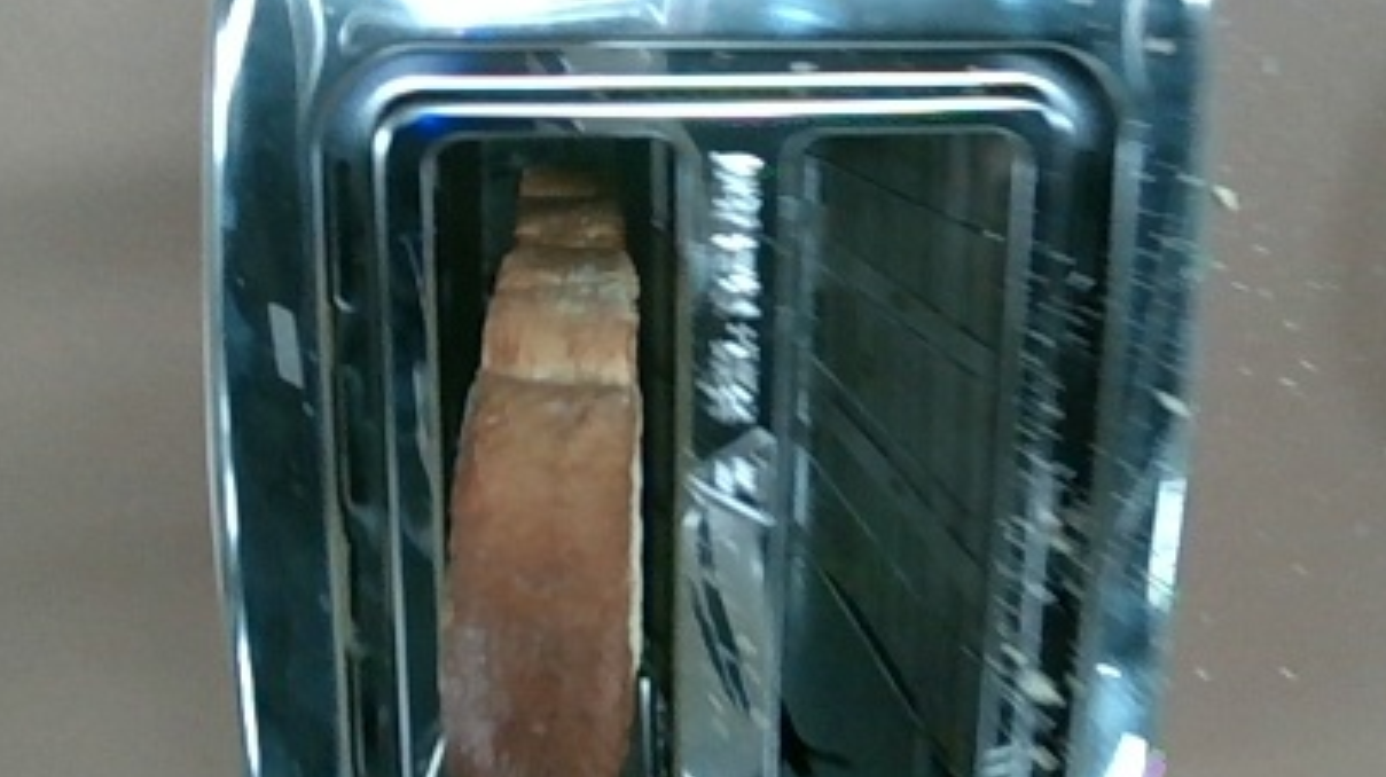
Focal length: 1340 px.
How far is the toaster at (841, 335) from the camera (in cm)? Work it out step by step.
Real span ≈ 14.9 cm
Opposite edges: (208, 296), (1186, 357)
Apparent span = √((1186 - 208)² + (357 - 296)²) = 980 px
Distance from the camera = focal length × real span / apparent span = 1340 × 14.9 / 980 = 20.4 cm
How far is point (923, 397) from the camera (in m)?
0.219
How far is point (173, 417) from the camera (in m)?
0.372
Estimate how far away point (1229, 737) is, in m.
0.443
